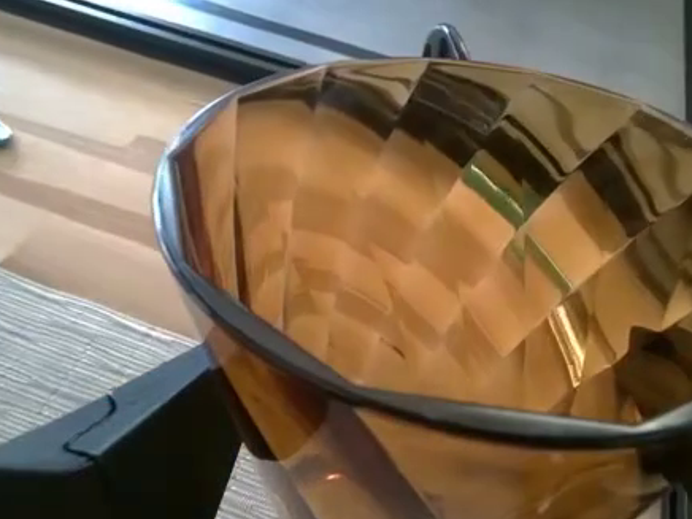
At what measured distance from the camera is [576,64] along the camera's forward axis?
1813mm

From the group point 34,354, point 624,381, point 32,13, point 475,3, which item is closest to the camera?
point 624,381

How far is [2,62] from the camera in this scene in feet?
1.176

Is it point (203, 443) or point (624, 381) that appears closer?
point (203, 443)

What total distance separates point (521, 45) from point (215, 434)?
2.075 meters

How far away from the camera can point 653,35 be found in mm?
1973

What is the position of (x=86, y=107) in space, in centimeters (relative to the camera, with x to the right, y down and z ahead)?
(-15.8, -9.4, 33.5)

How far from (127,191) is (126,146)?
3.6cm

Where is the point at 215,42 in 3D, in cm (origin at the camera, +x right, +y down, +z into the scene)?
(-8.8, -14.8, 36.1)

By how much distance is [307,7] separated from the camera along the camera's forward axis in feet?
6.235

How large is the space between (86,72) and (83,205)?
0.120m

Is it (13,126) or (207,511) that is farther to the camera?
(13,126)

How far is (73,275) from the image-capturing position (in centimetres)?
26.2

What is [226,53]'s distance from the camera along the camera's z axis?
353mm

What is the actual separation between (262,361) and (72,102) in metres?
0.335

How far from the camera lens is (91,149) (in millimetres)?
313

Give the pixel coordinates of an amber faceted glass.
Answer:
(491, 273)

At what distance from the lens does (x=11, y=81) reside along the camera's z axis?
13.64 inches
